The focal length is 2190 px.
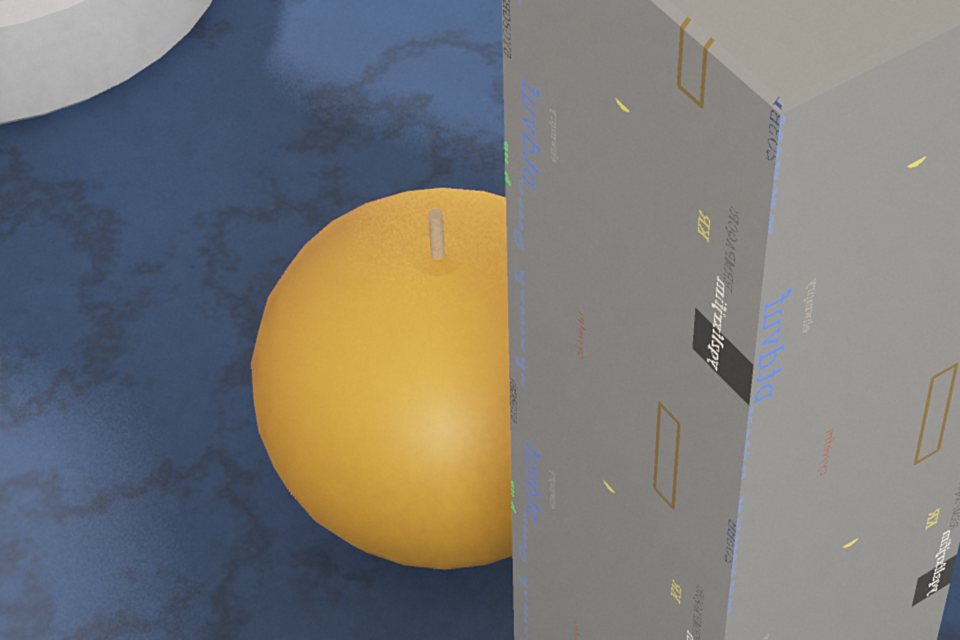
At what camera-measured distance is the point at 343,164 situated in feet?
1.620

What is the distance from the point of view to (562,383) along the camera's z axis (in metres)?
0.264

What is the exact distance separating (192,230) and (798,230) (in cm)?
28.8

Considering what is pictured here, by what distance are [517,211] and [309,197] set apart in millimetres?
238

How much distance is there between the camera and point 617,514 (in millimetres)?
267

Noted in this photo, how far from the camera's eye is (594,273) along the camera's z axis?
24.3 centimetres

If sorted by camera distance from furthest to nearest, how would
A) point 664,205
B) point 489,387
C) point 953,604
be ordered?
point 953,604 → point 489,387 → point 664,205

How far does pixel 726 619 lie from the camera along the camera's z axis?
253 mm

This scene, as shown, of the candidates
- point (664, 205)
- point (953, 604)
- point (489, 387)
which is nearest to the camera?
point (664, 205)

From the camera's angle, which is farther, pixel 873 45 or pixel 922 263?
pixel 922 263

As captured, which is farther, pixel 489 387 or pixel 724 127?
pixel 489 387

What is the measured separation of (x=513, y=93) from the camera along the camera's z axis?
24.0cm

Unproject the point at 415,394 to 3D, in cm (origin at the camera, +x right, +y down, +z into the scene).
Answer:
(-1.1, 1.3, 37.3)

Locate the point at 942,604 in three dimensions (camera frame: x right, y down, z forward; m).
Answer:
(0.061, 0.037, 0.288)

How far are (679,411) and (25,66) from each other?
288 mm

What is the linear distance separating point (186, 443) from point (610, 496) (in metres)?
0.189

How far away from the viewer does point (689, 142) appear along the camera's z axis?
21.1cm

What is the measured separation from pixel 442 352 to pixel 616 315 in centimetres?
13.3

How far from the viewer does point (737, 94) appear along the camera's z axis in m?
0.199

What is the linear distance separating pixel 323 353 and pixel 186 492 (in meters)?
0.067

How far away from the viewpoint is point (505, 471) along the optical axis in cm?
37.8

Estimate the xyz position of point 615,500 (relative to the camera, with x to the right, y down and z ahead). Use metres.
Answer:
(0.016, 0.022, 0.266)
